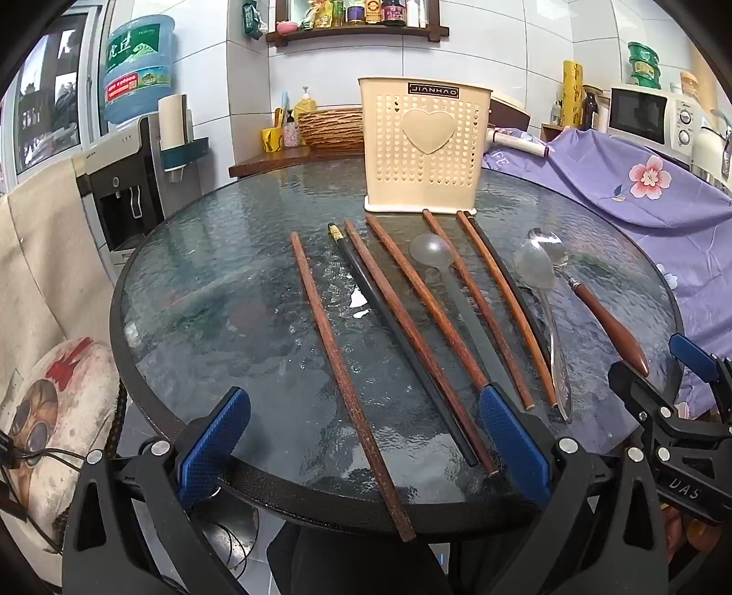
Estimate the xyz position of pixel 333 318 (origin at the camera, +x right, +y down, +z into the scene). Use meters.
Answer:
(-0.019, 0.006, 0.165)

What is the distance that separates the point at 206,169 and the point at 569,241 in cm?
106.5

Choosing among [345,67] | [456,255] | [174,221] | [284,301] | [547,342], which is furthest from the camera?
[345,67]

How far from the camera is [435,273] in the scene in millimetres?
200

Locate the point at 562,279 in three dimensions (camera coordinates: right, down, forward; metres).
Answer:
(0.171, -0.025, 0.199)

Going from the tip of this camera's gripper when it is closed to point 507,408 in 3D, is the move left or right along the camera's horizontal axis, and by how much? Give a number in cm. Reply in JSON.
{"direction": "right", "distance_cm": 5.0}

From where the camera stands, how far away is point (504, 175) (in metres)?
0.565

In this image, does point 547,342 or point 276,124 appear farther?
point 276,124

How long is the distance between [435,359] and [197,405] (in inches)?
4.71

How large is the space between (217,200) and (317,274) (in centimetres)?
34.1

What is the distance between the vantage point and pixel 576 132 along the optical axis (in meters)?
0.711

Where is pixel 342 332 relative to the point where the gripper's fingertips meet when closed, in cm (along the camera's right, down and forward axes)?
(-1.2, -2.1, 2.4)

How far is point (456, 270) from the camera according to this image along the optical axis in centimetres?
20.0

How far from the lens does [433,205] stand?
0.300 metres

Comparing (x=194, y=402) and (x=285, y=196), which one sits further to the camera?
(x=285, y=196)

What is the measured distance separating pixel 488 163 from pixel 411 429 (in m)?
0.884

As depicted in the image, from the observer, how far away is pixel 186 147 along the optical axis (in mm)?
591

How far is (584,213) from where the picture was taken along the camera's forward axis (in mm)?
383

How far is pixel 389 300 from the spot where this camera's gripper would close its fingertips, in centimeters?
5.6

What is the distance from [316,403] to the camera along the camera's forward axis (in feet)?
0.388

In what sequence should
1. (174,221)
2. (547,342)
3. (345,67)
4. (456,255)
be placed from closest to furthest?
(547,342)
(456,255)
(174,221)
(345,67)

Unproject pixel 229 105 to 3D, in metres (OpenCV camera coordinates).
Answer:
(-0.453, -0.673, 0.671)

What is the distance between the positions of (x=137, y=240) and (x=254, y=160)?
0.490 meters

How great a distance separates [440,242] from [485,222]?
126 mm

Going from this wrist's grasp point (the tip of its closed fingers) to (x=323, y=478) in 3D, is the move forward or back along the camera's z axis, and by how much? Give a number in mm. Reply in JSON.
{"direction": "back", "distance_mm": 40}

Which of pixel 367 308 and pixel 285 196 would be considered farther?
pixel 285 196

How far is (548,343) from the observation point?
140mm
